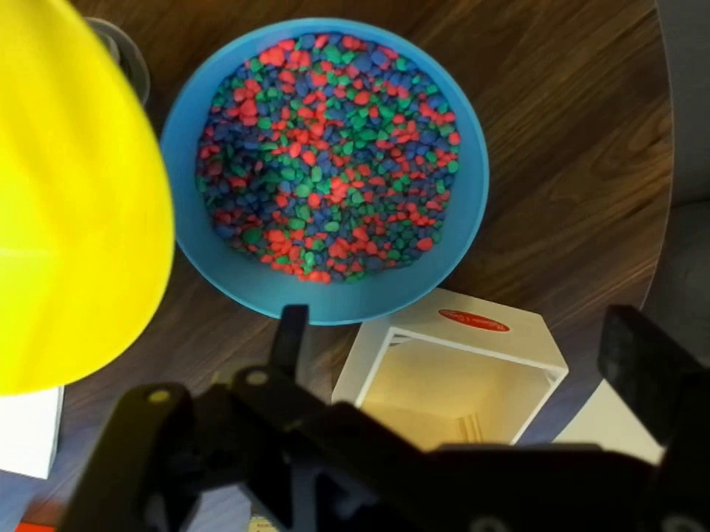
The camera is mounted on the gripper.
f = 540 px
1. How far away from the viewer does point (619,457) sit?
0.095 meters
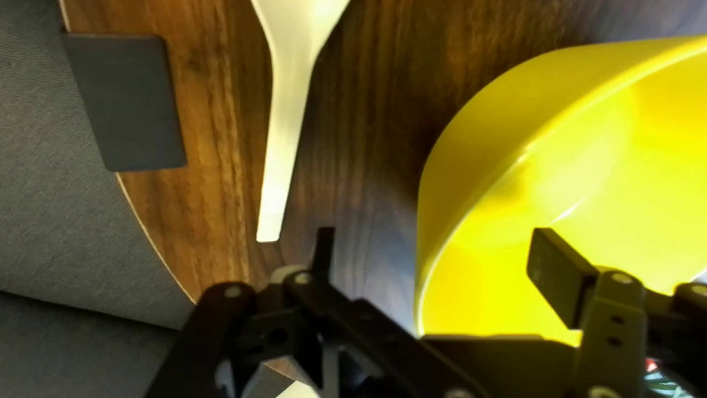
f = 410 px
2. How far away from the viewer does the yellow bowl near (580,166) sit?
0.203 meters
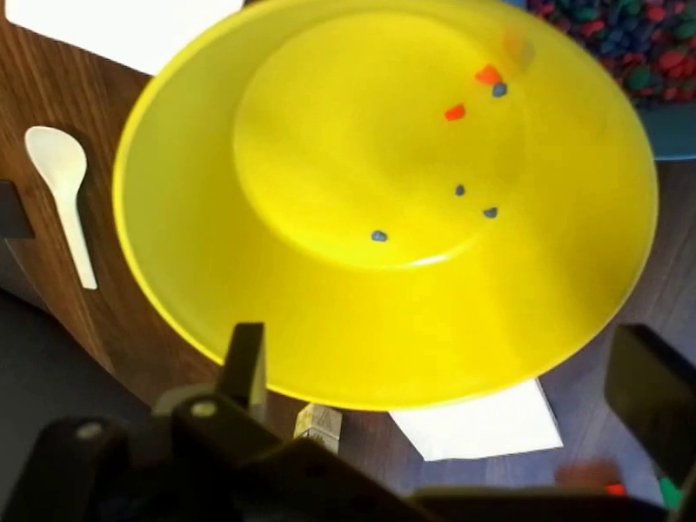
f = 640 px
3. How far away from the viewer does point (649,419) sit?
0.144 meters
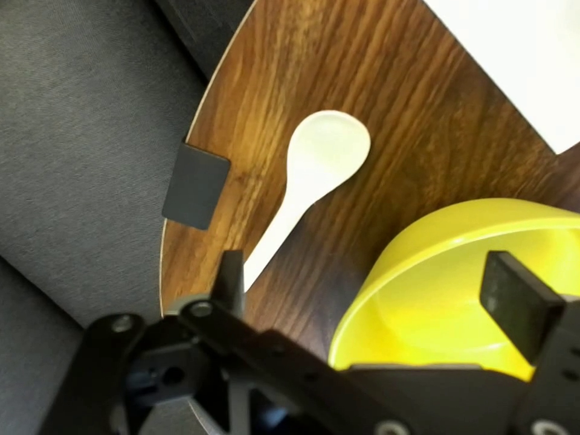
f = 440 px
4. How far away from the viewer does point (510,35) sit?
0.193 meters
